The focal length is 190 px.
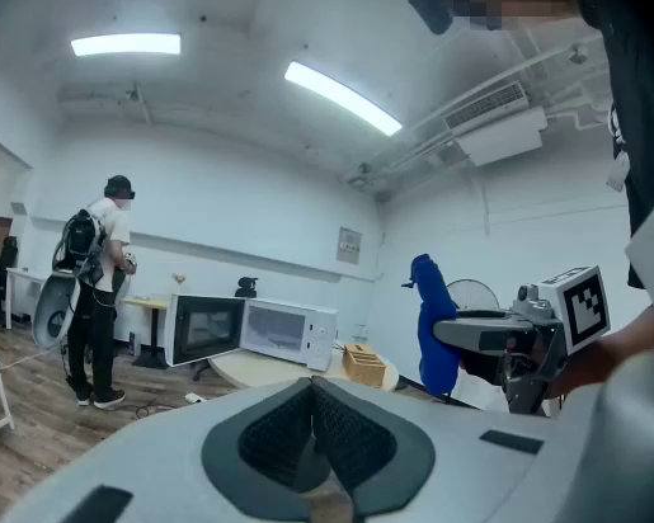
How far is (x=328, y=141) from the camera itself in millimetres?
2513

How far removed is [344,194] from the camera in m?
3.271

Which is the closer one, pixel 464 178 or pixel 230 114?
pixel 230 114

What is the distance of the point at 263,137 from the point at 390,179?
2.153m

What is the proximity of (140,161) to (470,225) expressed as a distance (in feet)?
14.312

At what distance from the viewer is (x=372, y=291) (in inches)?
136.88

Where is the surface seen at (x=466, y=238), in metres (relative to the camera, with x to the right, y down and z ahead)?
(1.750, -0.323, 2.192)

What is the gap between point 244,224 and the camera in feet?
7.992

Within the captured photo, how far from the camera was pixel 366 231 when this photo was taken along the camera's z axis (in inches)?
135.52

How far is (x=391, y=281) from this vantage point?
3146mm

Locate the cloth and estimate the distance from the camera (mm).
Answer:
[437,368], 180 mm

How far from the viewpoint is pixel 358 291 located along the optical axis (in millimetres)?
3337

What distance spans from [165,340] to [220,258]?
2071mm

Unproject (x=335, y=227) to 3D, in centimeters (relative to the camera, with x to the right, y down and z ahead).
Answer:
(14.8, -54.8, 313.2)

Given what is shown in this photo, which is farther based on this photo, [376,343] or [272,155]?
[376,343]

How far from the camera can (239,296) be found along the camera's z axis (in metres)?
2.342

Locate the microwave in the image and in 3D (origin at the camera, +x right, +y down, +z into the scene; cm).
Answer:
(287, 330), at (-18.0, 32.3, 84.1)

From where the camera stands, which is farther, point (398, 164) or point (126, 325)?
point (398, 164)

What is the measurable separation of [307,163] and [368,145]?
983 mm
